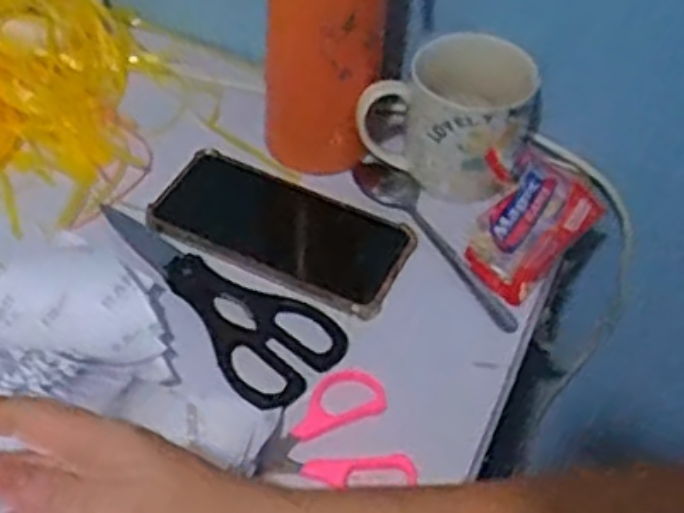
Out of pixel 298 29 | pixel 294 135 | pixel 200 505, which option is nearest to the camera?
pixel 200 505

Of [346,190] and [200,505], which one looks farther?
[346,190]

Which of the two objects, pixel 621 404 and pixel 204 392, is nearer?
pixel 204 392

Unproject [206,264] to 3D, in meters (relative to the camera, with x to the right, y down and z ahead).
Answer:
(-0.087, 0.005, 0.620)

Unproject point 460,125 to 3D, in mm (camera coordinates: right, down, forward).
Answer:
(76, -84, 625)

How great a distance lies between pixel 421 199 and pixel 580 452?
0.376m

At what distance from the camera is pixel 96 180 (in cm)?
66.8

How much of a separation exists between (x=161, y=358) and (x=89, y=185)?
0.170m

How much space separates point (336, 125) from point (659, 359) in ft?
1.164

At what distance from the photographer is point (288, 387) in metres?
0.569

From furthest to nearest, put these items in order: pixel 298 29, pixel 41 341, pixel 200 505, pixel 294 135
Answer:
pixel 294 135 → pixel 298 29 → pixel 41 341 → pixel 200 505

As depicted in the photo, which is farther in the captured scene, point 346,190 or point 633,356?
point 633,356

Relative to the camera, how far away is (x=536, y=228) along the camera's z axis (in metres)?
0.650

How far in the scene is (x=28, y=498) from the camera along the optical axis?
0.367m

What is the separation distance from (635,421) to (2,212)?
1.889 feet

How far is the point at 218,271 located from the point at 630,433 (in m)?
0.465

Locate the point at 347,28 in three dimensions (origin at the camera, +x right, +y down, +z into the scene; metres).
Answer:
(0.004, -0.143, 0.606)

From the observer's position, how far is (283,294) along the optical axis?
1.994 feet

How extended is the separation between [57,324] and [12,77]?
23.3 centimetres

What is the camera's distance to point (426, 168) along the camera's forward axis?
673mm

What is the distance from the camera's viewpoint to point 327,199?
0.668 metres

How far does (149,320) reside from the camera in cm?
56.3

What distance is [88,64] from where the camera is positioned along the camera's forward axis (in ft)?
2.396
